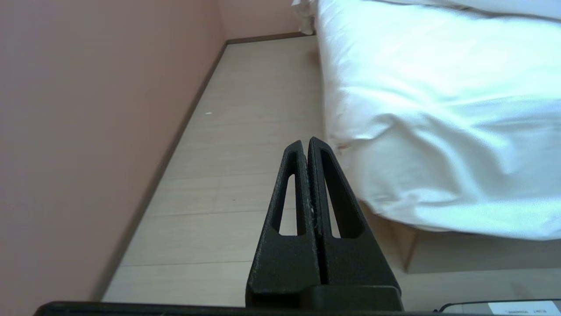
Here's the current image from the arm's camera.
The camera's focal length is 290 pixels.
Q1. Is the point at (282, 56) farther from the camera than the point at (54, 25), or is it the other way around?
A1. the point at (282, 56)

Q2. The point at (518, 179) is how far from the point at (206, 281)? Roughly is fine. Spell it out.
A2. seventy-eight centimetres

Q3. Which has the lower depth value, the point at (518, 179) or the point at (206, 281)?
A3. the point at (518, 179)

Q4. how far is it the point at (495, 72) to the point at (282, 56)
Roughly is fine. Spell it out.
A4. one hundred seventy-nine centimetres

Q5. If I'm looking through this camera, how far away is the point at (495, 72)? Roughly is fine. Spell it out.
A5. forty-four centimetres

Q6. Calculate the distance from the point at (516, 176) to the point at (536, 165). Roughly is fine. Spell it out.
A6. three centimetres

